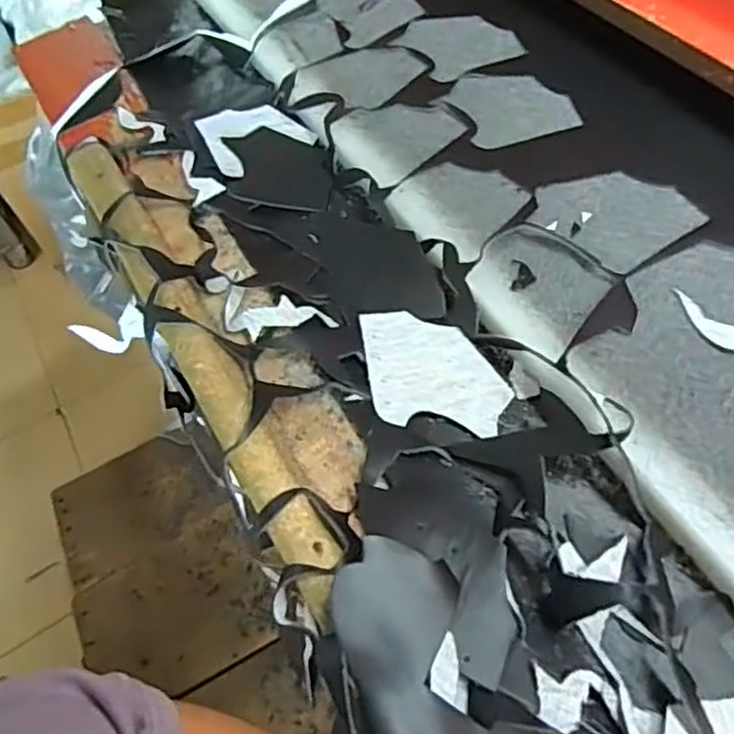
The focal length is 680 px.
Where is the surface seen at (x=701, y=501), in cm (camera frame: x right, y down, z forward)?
(21.5, 8.5, 46.5)

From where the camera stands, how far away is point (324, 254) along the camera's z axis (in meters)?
0.634

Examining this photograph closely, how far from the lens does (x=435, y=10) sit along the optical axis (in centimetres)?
73.8

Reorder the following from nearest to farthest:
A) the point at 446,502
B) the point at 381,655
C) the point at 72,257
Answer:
the point at 381,655
the point at 446,502
the point at 72,257

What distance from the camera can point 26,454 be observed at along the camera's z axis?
5.453 feet

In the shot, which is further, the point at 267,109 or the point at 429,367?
the point at 267,109

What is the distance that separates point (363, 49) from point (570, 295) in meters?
0.378

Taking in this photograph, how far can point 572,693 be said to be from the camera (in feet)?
1.417

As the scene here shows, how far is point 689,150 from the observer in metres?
0.603

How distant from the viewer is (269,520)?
0.469m

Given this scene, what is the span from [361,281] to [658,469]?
279 millimetres

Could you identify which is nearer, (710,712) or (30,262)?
(710,712)

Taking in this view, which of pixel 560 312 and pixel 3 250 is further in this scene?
pixel 3 250

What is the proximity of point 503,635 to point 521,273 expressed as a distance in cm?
26.9

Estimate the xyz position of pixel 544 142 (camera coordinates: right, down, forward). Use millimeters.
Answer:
(167, -211, 631)

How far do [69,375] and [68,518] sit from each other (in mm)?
423

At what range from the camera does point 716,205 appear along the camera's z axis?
57.1cm

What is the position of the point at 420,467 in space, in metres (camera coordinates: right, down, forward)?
(0.039, 0.073, 0.522)

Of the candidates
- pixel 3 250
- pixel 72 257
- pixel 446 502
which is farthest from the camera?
pixel 3 250

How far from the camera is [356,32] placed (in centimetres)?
73.5

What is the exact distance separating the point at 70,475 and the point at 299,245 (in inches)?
48.85

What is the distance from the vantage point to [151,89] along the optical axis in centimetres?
76.5

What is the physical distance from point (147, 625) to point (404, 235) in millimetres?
1088
